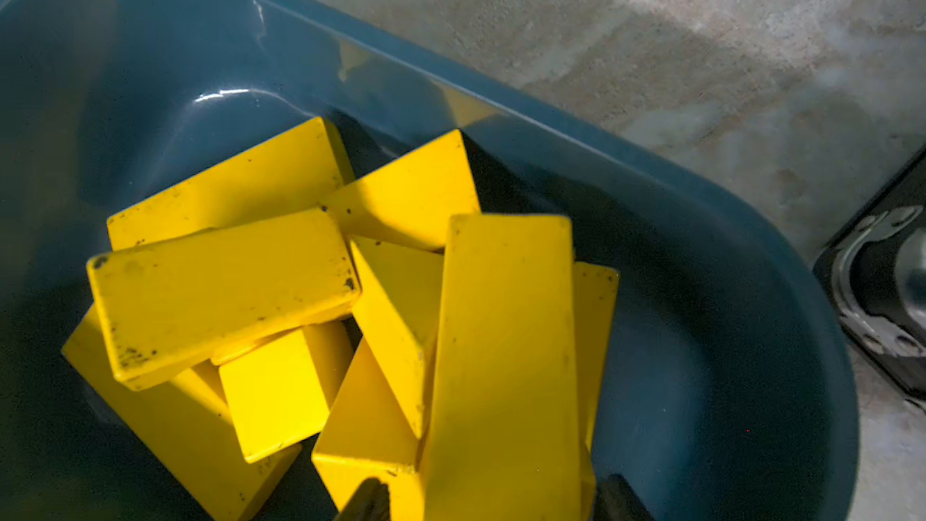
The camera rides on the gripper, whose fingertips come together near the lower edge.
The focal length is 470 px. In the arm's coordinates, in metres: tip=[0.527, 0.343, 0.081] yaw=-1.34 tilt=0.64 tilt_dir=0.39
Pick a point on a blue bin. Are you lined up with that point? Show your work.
Blue bin: at (17, 58)
Spot straight below the gripper: (499, 428)
Offset right in the picture ≈ -0.140 m
Offset up in the picture ≈ 0.104 m
Picture right, in the arm's axes = (cos(yaw), sin(yaw)) = (cos(-1.34), sin(-1.34)) = (0.229, -0.973)
Picture up, in the arm's axes = (-sin(yaw), cos(yaw)) = (0.973, 0.229)
Move = offset right * picture right + offset up * picture up = -0.140 * (0.229, -0.973) + 0.104 * (0.973, 0.229) = (0.069, 0.160) m
Target = tip + move = (0.527, 0.343) + (0.069, 0.160) = (0.596, 0.503) m
Distance to move = sqrt(0.069^2 + 0.160^2) = 0.174 m
Lined up (within 0.02 m)? 0.174 >= 0.02, so no
